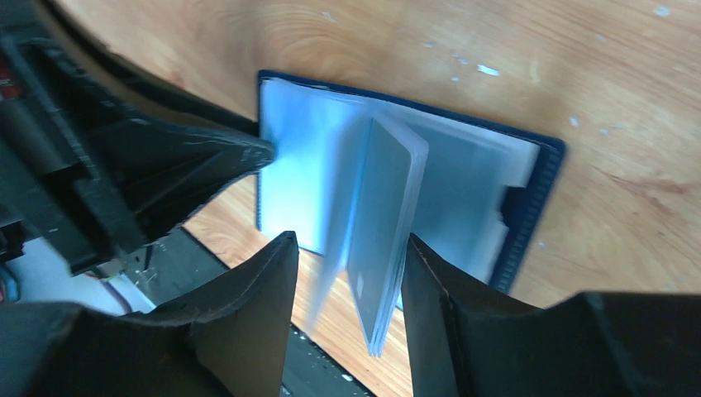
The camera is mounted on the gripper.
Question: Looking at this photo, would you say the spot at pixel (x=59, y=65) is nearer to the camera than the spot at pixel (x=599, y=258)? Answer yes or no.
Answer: yes

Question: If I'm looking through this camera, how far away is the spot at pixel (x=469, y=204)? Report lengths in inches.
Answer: 6.3 in

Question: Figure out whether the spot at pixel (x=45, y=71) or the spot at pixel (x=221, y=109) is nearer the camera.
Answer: the spot at pixel (x=45, y=71)

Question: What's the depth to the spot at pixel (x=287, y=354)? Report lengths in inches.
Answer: 10.8 in

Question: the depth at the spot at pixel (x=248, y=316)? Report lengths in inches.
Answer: 3.1 in

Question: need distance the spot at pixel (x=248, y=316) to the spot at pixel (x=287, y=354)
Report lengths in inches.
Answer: 8.7 in

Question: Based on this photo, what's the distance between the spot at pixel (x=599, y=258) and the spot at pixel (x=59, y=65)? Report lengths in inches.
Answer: 8.0 in

